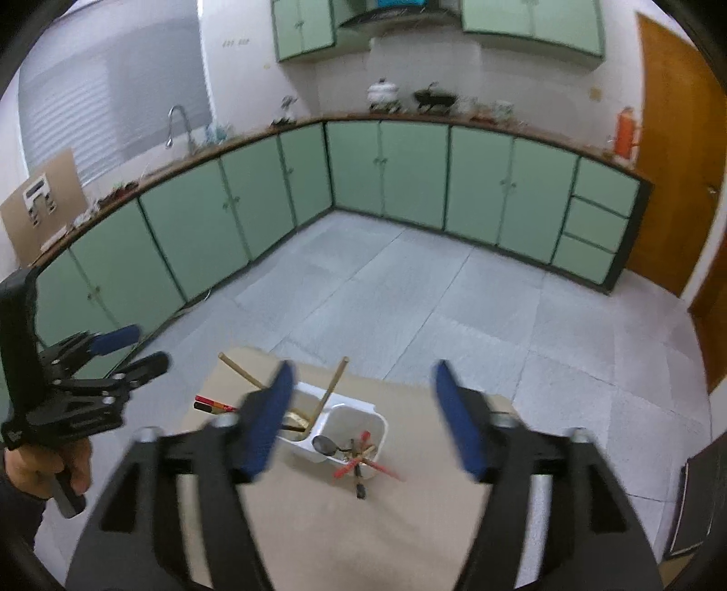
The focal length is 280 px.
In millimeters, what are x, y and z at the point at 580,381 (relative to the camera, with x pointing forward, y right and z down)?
(893, 921, 358)

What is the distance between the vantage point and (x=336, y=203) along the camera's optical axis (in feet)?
7.056

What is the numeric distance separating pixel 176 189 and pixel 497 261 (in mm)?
1833

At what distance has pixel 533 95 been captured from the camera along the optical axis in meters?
1.204

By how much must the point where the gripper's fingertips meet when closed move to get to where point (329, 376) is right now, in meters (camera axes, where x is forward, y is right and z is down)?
(0.355, -0.065, 0.105)

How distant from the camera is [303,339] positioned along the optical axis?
1.220m

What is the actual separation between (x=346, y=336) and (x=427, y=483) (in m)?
0.905

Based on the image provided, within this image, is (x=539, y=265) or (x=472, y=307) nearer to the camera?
(x=472, y=307)

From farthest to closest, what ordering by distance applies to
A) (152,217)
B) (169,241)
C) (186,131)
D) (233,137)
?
(233,137)
(186,131)
(169,241)
(152,217)

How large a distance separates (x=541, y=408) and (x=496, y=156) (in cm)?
123.8

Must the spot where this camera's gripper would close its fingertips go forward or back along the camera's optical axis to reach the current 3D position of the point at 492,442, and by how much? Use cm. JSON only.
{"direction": "back", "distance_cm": 6.0}

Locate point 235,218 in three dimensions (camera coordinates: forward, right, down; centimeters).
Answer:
(143.3, -74.9, -45.2)

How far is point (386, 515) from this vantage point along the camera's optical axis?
29.9 cm

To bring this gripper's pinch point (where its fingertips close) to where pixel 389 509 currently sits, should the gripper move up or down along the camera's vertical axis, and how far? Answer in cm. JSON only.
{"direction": "down", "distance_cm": 26.0}

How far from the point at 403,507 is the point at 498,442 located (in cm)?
34.3

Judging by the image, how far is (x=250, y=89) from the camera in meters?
1.581

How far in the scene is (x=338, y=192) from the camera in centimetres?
207.2

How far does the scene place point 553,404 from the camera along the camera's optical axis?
0.849 meters

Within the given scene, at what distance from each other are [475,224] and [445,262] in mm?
324

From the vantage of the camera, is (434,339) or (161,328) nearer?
(434,339)

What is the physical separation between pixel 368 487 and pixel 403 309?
1.017m

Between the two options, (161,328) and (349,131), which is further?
(349,131)

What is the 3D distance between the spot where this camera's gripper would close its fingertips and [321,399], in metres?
0.210

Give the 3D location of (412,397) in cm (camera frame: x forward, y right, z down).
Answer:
(44.3, 7.9, 16.7)

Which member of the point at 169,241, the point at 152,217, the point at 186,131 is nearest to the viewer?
the point at 152,217

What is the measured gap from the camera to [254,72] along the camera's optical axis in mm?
1522

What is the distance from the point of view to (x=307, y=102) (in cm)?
206.6
